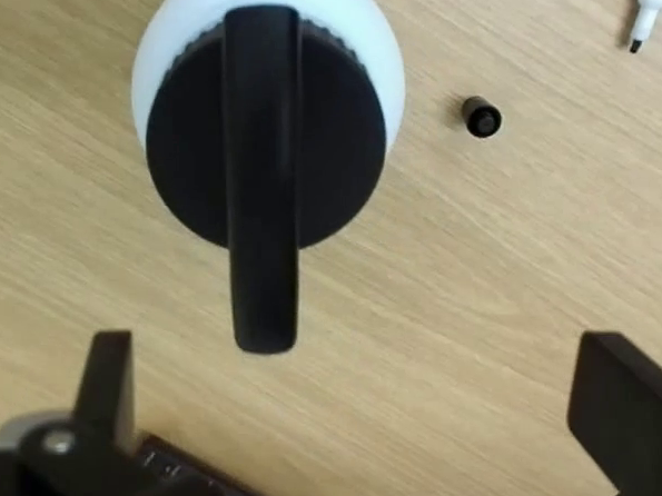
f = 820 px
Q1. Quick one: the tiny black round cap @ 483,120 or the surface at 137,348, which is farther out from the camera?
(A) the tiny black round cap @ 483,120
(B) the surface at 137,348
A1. (B)

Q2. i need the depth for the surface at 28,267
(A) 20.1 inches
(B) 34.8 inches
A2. (A)

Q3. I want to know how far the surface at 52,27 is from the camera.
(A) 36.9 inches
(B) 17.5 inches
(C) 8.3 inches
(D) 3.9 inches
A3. (B)

